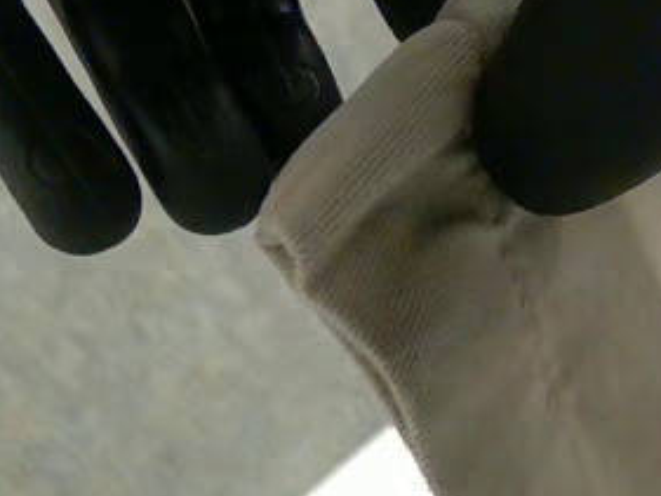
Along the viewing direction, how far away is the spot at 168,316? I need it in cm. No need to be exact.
72 cm

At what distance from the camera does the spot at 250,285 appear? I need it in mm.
744 mm

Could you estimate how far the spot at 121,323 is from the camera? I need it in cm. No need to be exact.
71 cm

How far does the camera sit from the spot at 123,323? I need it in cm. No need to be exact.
71 cm

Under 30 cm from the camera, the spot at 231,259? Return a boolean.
false

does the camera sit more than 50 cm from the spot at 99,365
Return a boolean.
true

